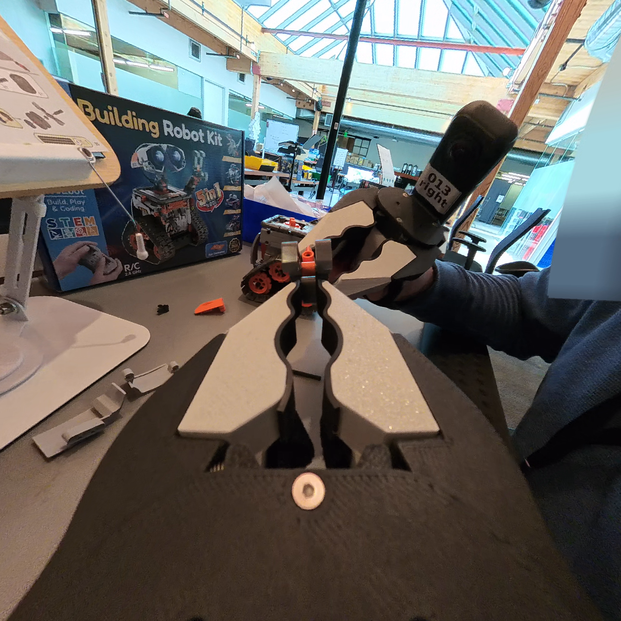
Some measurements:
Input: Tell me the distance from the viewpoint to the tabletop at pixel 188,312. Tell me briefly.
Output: Depth: 35.7 centimetres.
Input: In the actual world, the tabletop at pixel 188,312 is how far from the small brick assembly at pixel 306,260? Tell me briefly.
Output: Estimated: 28.2 centimetres.
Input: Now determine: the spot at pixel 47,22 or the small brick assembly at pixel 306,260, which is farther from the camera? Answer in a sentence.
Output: The spot at pixel 47,22 lies farther out.
